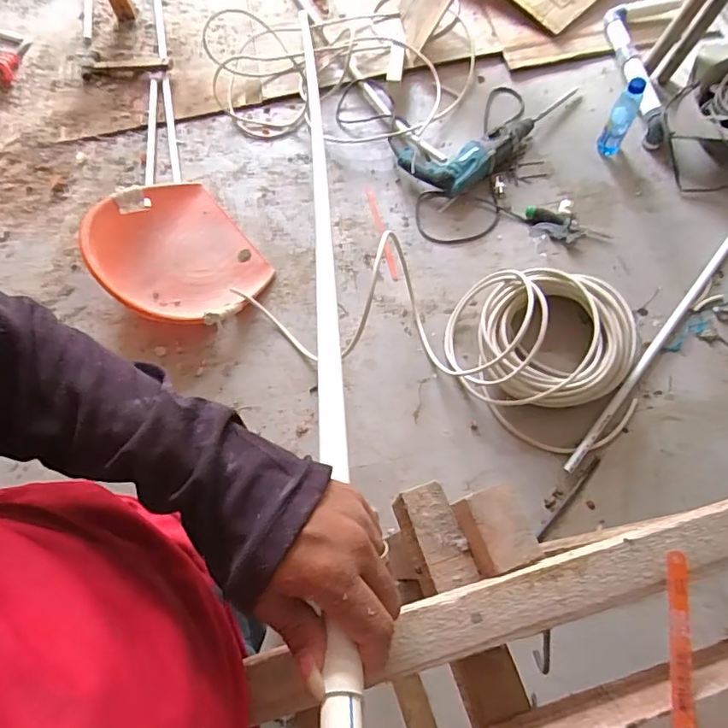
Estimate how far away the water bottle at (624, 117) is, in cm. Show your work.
Edges: (641, 77), (602, 156)
True size: about 23.8 cm
Size in the image = sqrt((641 - 602)^2 + (156 - 77)^2) = 88 px
Focal length: about 540 px
Depth = focal length * true size / size in the image = 540 * 23.8 / 88 = 146.0 cm
